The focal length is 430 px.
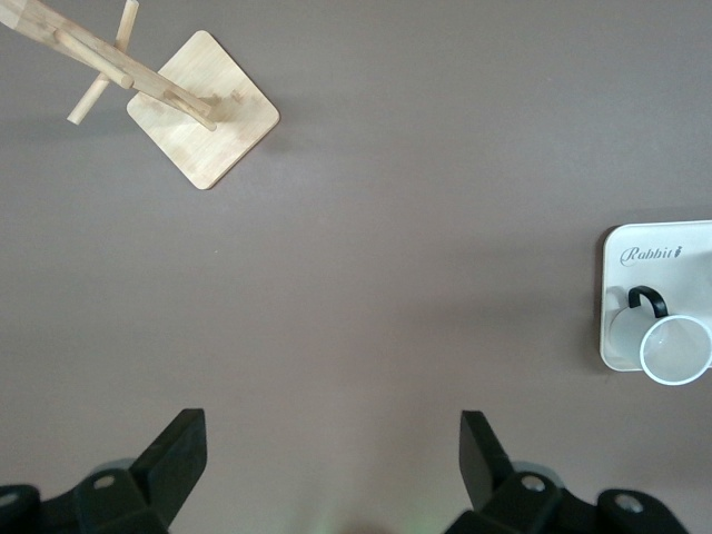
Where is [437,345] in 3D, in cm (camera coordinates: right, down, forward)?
(11.9, 11.2, 65.7)

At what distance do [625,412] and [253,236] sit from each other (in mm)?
634

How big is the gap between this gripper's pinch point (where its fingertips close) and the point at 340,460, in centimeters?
57.8

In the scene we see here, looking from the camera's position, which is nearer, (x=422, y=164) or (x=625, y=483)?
(x=422, y=164)

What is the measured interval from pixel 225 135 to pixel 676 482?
87.5cm

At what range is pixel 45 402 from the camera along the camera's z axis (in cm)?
68.9

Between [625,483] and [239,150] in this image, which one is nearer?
[239,150]

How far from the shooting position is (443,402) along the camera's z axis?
0.670m

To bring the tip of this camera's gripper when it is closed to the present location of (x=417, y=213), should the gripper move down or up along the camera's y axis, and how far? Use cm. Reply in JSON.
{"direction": "up", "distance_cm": 14.7}

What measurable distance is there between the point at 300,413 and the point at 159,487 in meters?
0.586

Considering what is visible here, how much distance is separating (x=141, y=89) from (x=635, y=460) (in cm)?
85.1

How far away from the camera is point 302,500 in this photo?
2.305 ft

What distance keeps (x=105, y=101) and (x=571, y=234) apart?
703mm

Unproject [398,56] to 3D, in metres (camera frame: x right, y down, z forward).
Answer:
(0.054, -0.300, 0.596)

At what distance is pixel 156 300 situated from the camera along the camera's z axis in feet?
2.161

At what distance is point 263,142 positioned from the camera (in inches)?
24.36

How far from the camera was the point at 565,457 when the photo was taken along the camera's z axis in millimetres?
679

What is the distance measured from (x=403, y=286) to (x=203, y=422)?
508 mm

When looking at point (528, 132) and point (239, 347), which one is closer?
point (528, 132)

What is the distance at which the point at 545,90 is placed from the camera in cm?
59.7

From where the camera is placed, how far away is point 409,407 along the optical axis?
2.208 ft

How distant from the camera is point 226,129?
0.607m

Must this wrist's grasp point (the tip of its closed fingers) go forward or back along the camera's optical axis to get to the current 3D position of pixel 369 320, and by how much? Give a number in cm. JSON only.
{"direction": "forward", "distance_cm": 49.0}

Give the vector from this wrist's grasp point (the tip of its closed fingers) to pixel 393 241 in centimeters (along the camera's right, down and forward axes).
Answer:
(6.0, -10.6, 47.1)

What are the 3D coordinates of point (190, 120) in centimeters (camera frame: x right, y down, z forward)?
(-23.9, -21.4, 60.7)
